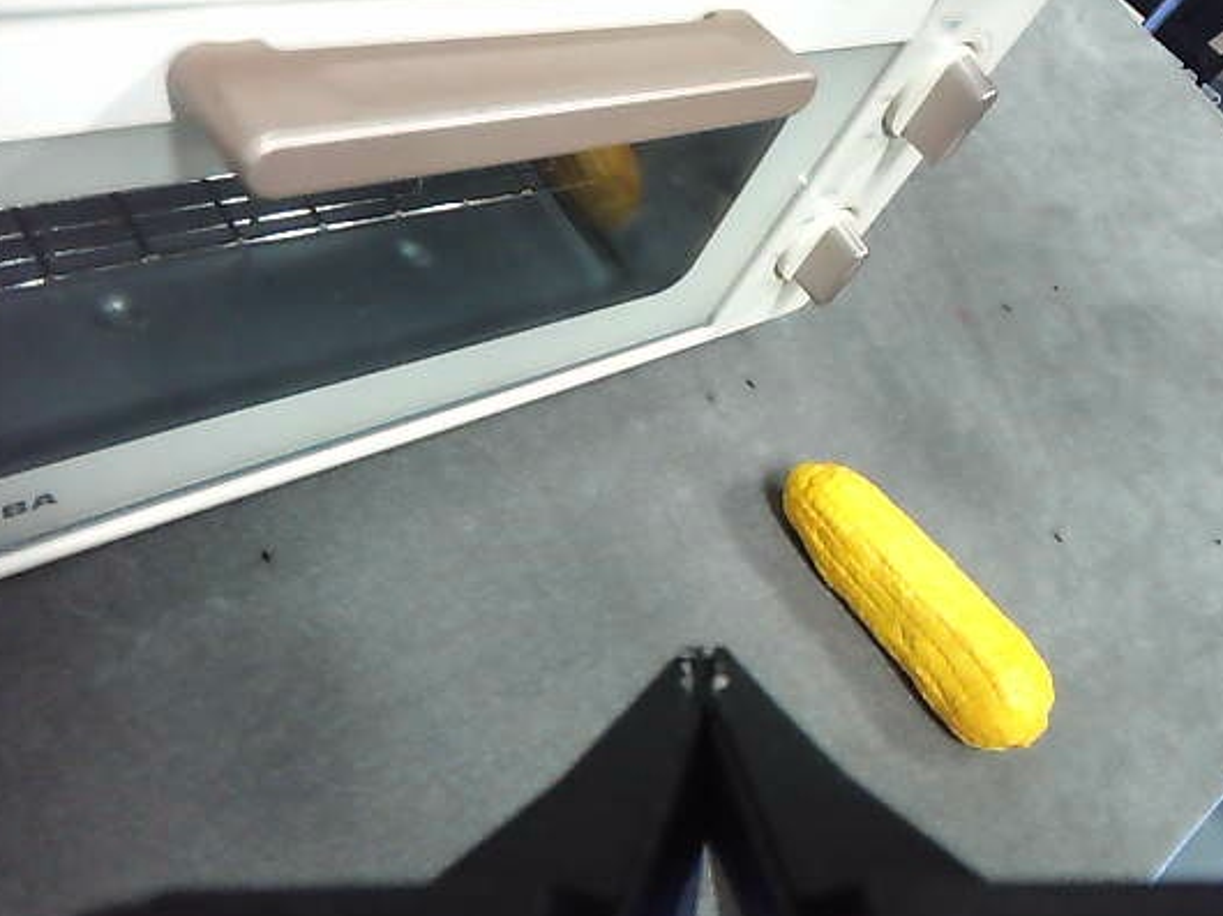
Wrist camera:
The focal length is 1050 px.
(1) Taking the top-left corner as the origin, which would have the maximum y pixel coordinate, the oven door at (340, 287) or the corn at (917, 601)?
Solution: the corn
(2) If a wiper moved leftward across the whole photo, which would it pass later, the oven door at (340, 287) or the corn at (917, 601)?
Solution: the oven door
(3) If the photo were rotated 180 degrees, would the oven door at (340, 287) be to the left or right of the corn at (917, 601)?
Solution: right
